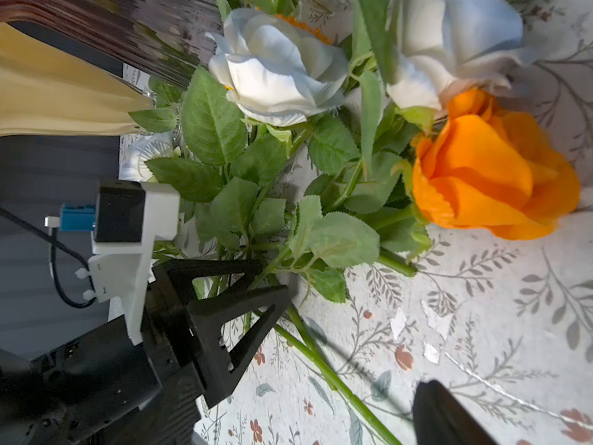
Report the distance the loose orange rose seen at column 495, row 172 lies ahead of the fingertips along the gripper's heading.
Approximately 0.052 m.
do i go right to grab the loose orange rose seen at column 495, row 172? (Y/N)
Y.
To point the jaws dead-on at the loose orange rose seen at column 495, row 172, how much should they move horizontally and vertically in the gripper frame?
Right 0.068 m / up 0.043 m.
